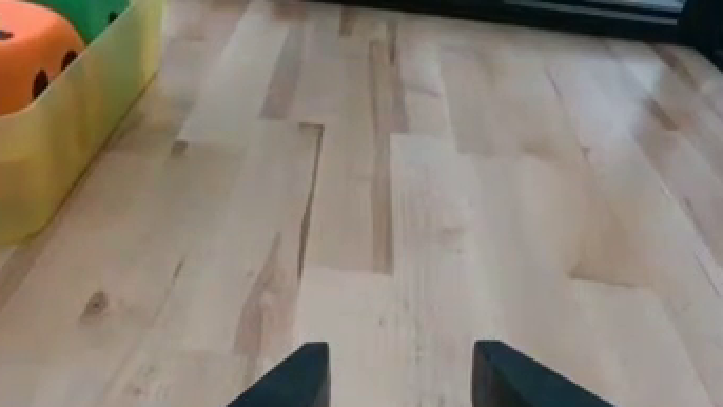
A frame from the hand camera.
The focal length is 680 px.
Need depth of the surface at 207,230 from the camera.
About 0.332 m

Depth estimate for the surface at 705,300, please.
About 0.333 m

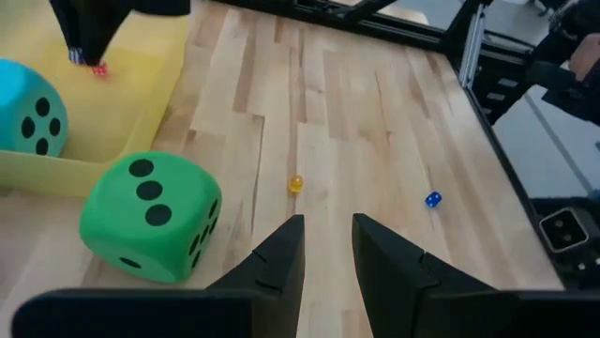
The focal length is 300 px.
Need depth of the surface at 440,238 from the camera.
About 0.344 m

Depth estimate for the surface at 485,282, please.
About 0.324 m

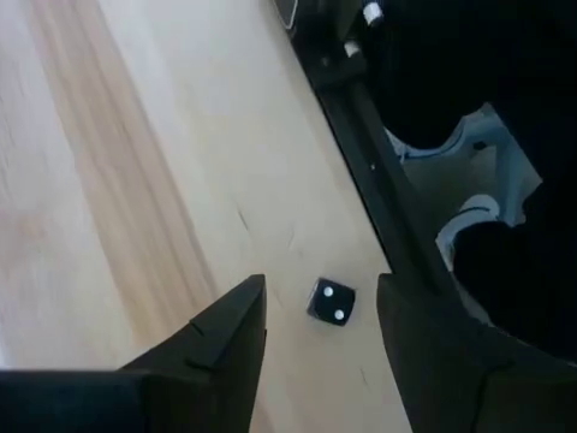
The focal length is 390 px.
Need depth of the dark table rail at 364,158 from the camera.
About 0.149 m

Depth estimate for the surface at 224,171, please.
About 0.146 m

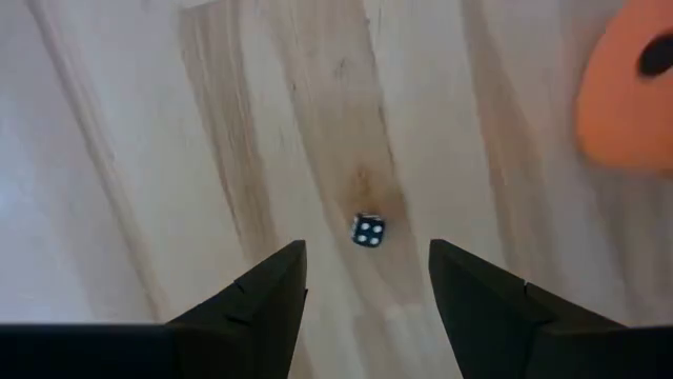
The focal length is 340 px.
Need depth of the tiny dark die at 367,231 from the camera.
About 0.160 m

Depth estimate for the surface at 387,176, please.
About 0.165 m

